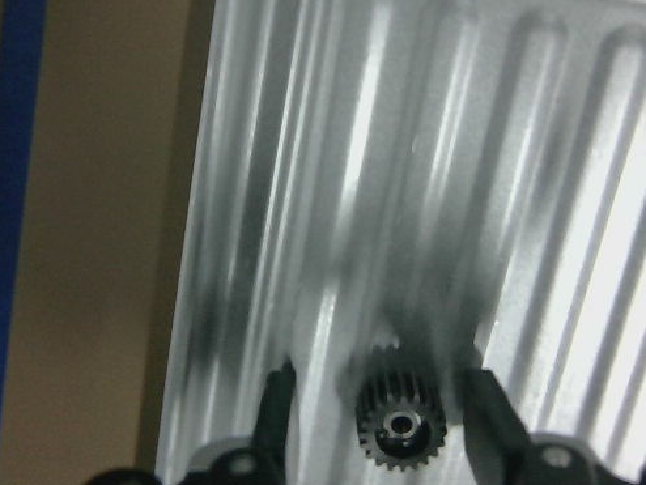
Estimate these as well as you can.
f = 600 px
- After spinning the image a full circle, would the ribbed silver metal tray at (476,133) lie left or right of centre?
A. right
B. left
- A
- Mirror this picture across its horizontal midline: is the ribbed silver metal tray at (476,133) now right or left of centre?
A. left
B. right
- B
